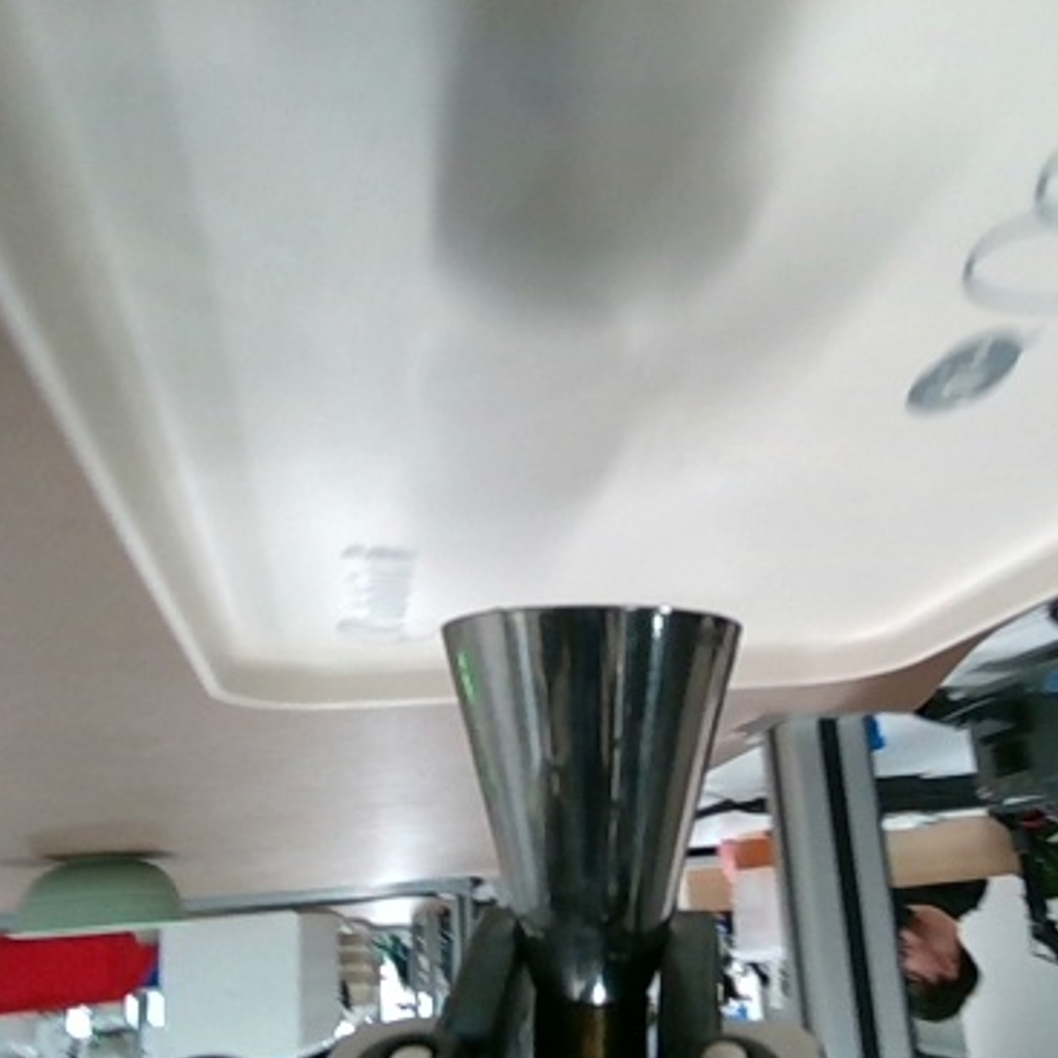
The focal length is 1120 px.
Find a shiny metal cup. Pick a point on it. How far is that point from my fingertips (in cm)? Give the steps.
Where the fingertips would meet: at (593, 1017), depth ≈ 16.4 cm
Shiny metal cup: at (592, 704), depth ≈ 13.3 cm
Forward = object depth − fingertip depth = 13.3 − 16.4 = -3.1 cm
Right of the fingertips ≈ 0.2 cm
Down from the fingertips ≈ -4.9 cm
Total distance = √(forward² + right² + down²) = √((-3.1)² + 0.2² + (-4.9)²) = 5.8 cm
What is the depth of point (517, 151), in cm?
12.7
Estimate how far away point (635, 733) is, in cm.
13.4
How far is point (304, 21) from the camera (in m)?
0.105
